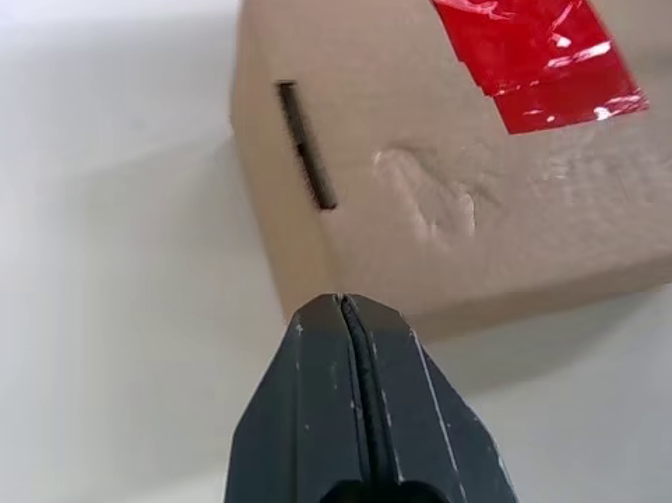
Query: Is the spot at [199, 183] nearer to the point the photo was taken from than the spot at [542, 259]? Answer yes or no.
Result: no
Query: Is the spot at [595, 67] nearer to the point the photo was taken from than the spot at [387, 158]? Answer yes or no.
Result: no
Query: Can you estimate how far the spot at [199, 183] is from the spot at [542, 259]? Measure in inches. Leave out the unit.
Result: 4.3
